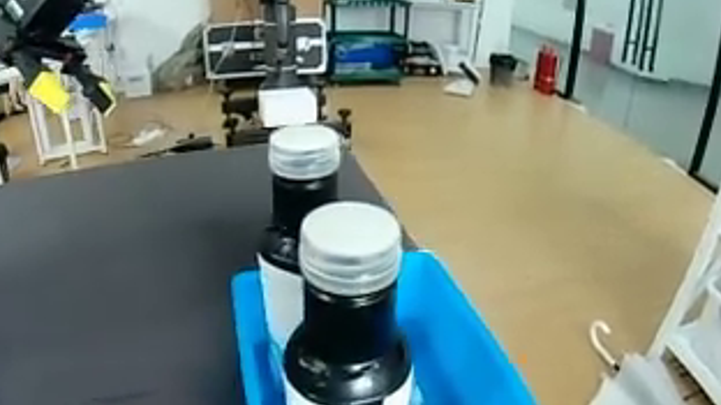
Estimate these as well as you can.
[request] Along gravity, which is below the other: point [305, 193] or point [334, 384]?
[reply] point [334, 384]
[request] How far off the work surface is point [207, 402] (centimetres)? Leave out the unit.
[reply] 0.0
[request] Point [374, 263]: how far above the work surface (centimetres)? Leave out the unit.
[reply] 19.2
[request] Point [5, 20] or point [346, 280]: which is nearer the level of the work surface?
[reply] point [346, 280]
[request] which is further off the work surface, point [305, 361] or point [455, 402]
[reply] point [305, 361]
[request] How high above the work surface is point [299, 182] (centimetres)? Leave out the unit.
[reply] 17.8
